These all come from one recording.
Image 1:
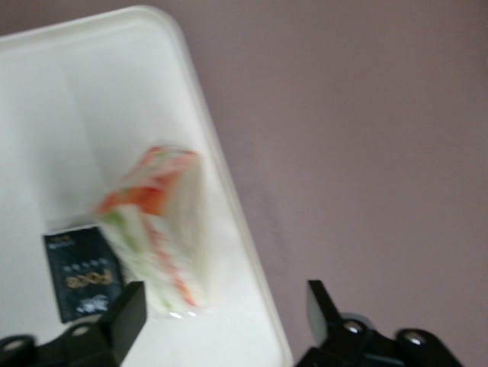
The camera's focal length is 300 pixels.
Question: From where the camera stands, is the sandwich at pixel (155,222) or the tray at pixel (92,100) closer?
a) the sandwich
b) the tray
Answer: a

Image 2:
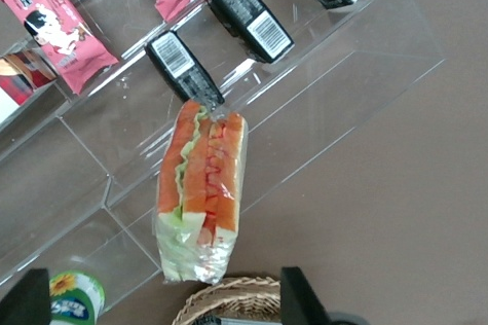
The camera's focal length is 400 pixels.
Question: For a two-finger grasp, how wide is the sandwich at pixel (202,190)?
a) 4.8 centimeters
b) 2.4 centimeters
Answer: a

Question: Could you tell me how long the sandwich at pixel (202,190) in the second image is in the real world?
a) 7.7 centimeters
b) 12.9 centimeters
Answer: b

